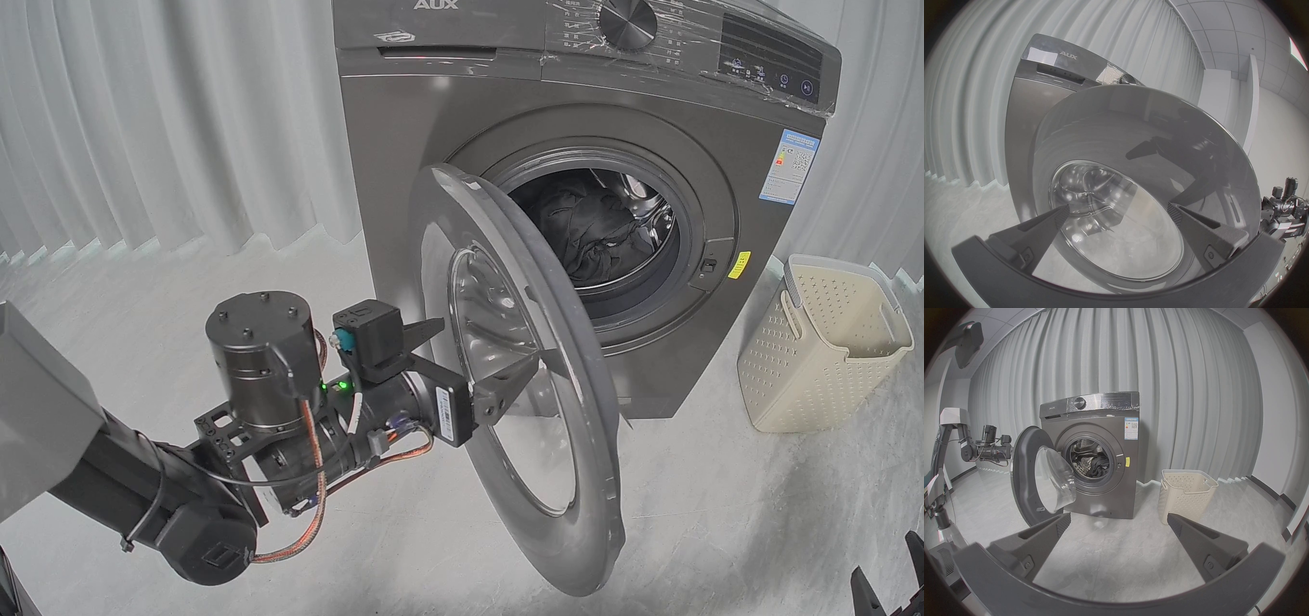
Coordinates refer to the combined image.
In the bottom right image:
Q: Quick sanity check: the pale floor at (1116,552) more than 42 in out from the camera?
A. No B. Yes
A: A.
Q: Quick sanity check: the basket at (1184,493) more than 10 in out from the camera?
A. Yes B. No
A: A.
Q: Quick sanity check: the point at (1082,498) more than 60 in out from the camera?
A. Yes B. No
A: B.
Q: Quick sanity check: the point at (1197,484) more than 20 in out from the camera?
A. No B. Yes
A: B.
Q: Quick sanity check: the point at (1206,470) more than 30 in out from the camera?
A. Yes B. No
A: A.
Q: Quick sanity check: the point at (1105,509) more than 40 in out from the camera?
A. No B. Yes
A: A.
